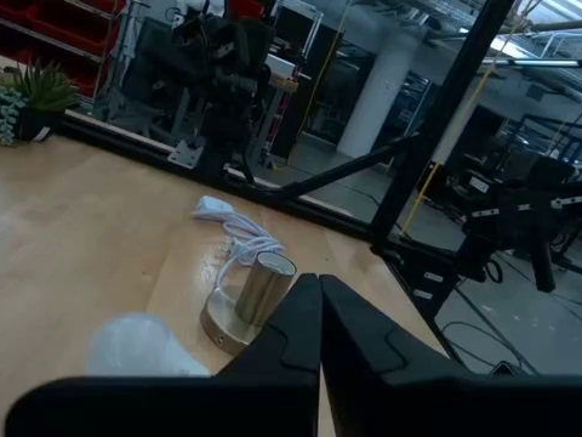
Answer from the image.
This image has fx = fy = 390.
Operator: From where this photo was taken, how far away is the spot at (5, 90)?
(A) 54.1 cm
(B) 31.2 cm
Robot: (A)
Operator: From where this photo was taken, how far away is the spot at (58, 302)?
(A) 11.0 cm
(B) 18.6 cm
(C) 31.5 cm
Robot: (C)
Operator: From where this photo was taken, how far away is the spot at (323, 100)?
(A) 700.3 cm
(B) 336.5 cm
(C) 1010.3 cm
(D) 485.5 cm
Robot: (D)
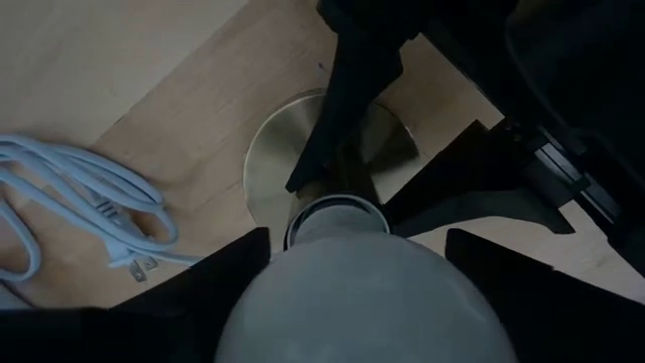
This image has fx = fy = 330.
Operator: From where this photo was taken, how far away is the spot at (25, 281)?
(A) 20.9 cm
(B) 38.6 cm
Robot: (A)
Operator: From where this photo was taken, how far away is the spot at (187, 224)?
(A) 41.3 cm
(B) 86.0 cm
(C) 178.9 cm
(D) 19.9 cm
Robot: (D)
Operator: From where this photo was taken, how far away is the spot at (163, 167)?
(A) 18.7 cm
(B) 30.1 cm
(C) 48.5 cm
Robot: (A)
